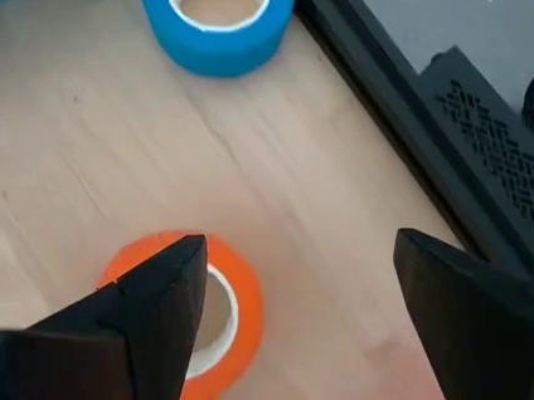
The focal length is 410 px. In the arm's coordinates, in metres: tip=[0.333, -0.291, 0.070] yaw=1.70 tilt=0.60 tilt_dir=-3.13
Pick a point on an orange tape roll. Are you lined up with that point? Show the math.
Orange tape roll: pixel (244, 313)
Going straight down, the gripper lands at: (273, 254)
Error right in the image ~ -0.013 m
Error up in the image ~ -0.022 m
Image right, in the arm's axes = (cos(yaw), sin(yaw)) = (cos(1.70), sin(1.70)) = (-0.129, 0.992)
Image up, in the arm's axes = (-sin(yaw), cos(yaw)) = (-0.992, -0.129)
Move = error right * image right + error up * image up = -0.013 * (-0.129, 0.992) + (-0.022) * (-0.992, -0.129) = (0.024, -0.010) m
New position = tip + move = (0.333, -0.291) + (0.024, -0.010) = (0.357, -0.301) m
Length of the move = sqrt(0.024**2 + (-0.010)**2) = 0.026 m
Lined up (within 0.02 m)? 0.026 >= 0.02, so no
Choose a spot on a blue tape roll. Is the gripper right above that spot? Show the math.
Blue tape roll: pixel (218, 4)
Going straight down, the gripper lands at: (273, 254)
Error right in the image ~ -0.027 m
Error up in the image ~ 0.113 m
Image right, in the arm's axes = (cos(yaw), sin(yaw)) = (cos(1.70), sin(1.70)) = (-0.129, 0.992)
Image up, in the arm's axes = (-sin(yaw), cos(yaw)) = (-0.992, -0.129)
Move = error right * image right + error up * image up = -0.027 * (-0.129, 0.992) + 0.113 * (-0.992, -0.129) = (-0.109, -0.041) m
New position = tip + move = (0.333, -0.291) + (-0.109, -0.041) = (0.224, -0.332) m
Length of the move = sqrt((-0.109)**2 + (-0.041)**2) = 0.116 m
Lined up (within 0.02 m)? 0.116 >= 0.02, so no
